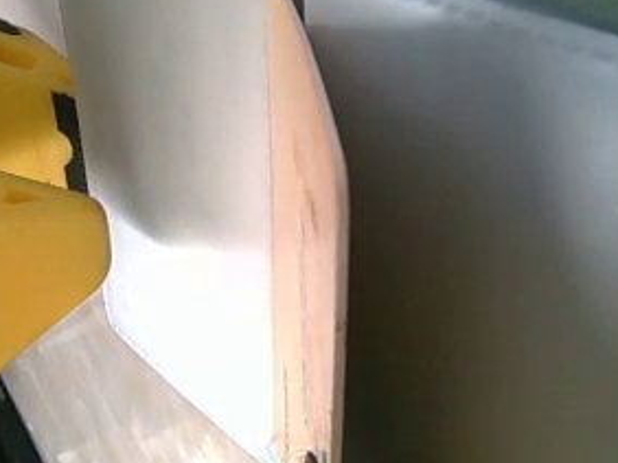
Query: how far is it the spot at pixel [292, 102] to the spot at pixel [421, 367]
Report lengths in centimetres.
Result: Around 3.3 cm, point to point.
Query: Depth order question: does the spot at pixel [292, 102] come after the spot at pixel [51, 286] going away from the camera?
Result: No
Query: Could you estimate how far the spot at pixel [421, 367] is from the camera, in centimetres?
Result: 9.7 cm from the camera.
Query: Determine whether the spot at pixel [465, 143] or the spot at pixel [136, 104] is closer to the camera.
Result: The spot at pixel [465, 143] is closest.
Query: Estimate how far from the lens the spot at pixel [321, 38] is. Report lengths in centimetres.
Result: Roughly 9.6 cm from the viewpoint.
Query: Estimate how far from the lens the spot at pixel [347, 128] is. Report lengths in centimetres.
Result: 9.6 cm, roughly.
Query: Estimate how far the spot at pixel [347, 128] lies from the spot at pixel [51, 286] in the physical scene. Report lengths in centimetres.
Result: Around 6.5 cm.
